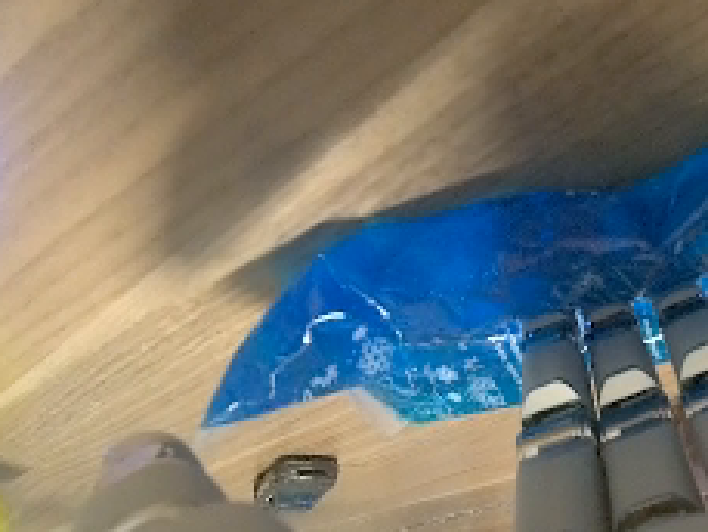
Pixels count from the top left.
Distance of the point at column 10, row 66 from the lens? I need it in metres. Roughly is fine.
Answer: 0.13 metres
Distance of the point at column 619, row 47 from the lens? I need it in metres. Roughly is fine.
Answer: 0.10 metres
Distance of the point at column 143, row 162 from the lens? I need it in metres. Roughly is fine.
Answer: 0.14 metres
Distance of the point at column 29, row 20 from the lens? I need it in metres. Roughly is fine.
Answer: 0.12 metres
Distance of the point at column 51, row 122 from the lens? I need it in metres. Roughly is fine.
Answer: 0.14 metres
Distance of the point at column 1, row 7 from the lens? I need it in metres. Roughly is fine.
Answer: 0.12 metres
